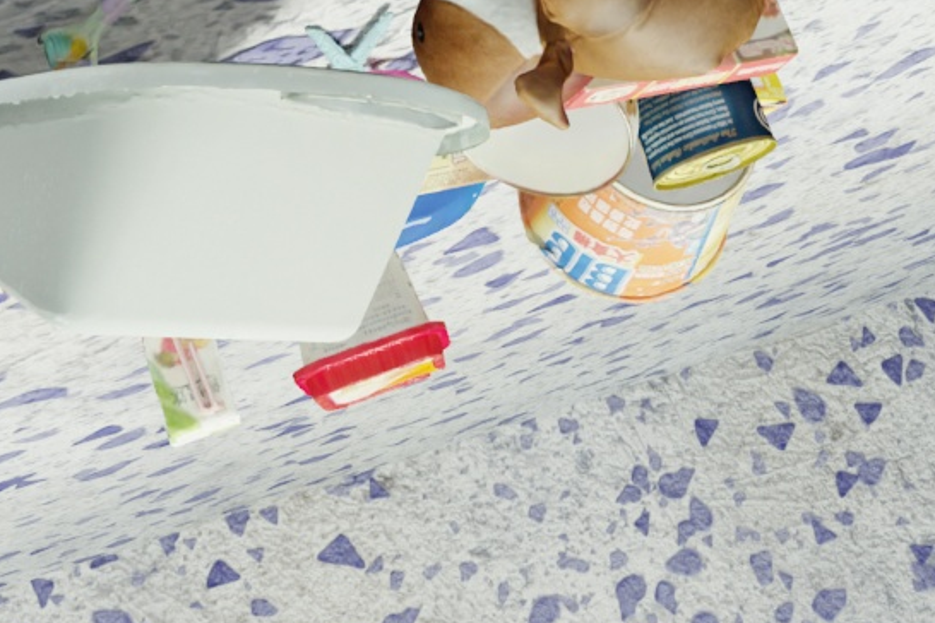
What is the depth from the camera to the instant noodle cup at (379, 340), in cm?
116.5
